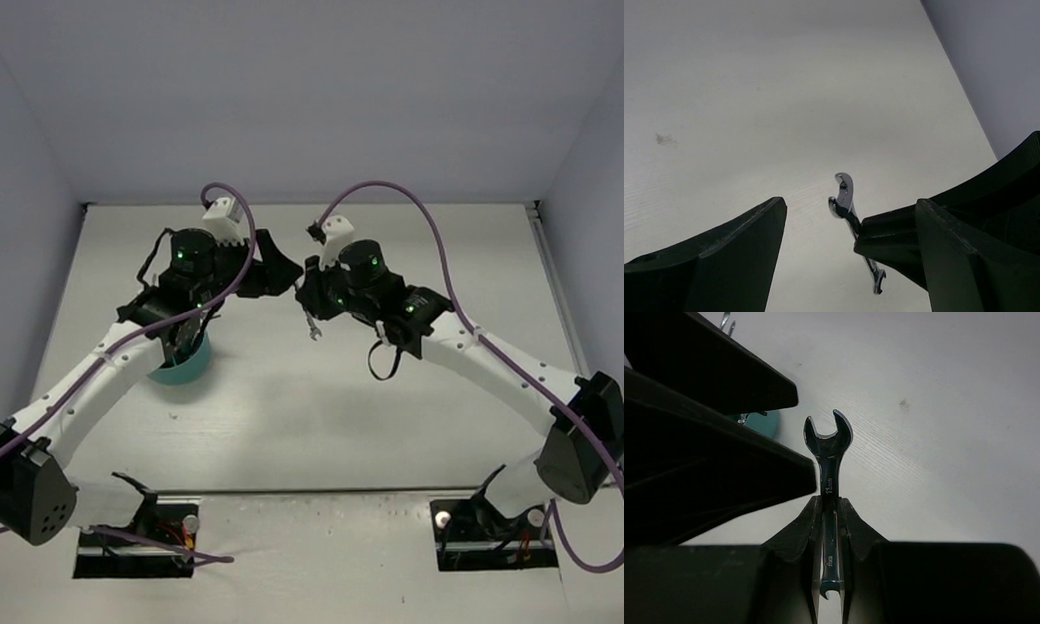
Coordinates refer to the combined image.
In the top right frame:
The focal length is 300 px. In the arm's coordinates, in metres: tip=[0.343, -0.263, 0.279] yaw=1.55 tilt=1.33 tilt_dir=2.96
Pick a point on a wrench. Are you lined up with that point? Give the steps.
Wrench: at (847, 203)
Spot straight below the gripper: (839, 208)
Error right in the picture ≈ 0.005 m
Error up in the picture ≈ 0.003 m
Picture right, in the arm's axes = (cos(yaw), sin(yaw)) = (cos(1.55), sin(1.55)) = (0.021, 1.000)
Picture up, in the arm's axes = (-sin(yaw), cos(yaw)) = (-1.000, 0.021)
Move = error right × picture right + error up × picture up = 0.005 × (0.021, 1.000) + 0.003 × (-1.000, 0.021) = (-0.003, 0.005) m
New position = tip + move = (0.343, -0.263) + (-0.003, 0.005) = (0.340, -0.258) m
Length of the move = √((-0.003)² + 0.005²) = 0.006 m
Lined up (within 0.02 m)? 0.006 < 0.02, so yes
